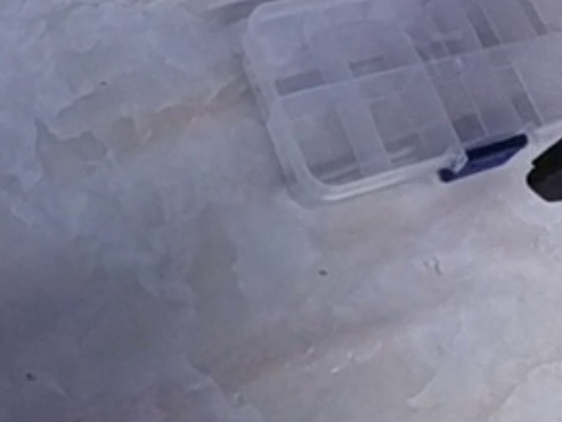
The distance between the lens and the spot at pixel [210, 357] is 200 millimetres.
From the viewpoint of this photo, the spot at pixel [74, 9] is 229 millimetres away.
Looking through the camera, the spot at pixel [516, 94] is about 253 millimetres away.
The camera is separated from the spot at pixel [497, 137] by 244 millimetres.
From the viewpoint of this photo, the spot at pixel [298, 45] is 241 millimetres away.
